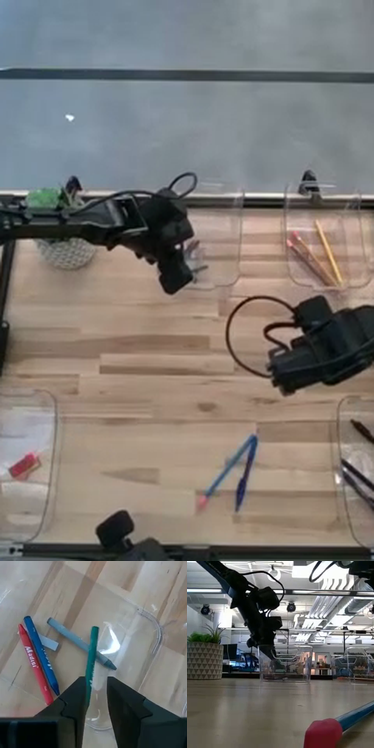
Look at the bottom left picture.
- left or right from the gripper to the grey-blue crayon at x=71, y=639: Left.
- sideways move to the blue crayon at x=41, y=657: 54 mm left.
- end effector lateral offset to the green crayon at x=92, y=659: 2 mm left.
- remaining gripper advance to the green crayon at x=92, y=659: 62 mm.
- the red crayon at x=35, y=667 distance (gripper tips): 86 mm.
